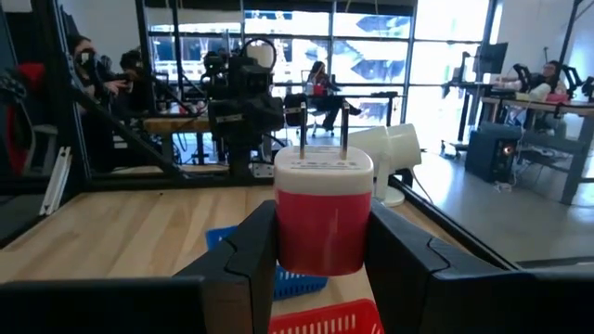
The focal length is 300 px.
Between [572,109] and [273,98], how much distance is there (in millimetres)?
3174

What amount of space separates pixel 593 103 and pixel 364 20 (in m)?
2.675

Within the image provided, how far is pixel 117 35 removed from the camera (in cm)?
323.0

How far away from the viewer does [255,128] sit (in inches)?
20.72

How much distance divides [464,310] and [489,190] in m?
3.491

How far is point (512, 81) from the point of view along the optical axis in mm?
3428

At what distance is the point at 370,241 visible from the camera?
9.1cm

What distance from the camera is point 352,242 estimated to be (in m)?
0.091

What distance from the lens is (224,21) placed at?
393.4 cm

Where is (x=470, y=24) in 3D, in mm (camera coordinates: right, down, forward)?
(2478, -1977, 4241)

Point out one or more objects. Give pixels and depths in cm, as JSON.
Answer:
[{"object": "pink charger plug", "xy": [324, 218], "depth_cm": 8.9}]

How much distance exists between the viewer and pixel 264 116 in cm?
51.4

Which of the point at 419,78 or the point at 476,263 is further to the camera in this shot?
the point at 419,78

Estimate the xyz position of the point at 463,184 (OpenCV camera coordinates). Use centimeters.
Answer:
(175.2, 20.9, 312.8)

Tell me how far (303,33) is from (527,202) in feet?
10.701

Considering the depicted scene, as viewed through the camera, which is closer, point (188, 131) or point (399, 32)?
point (188, 131)

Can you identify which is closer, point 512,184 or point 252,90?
point 252,90

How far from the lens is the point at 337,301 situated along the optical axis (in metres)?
0.372
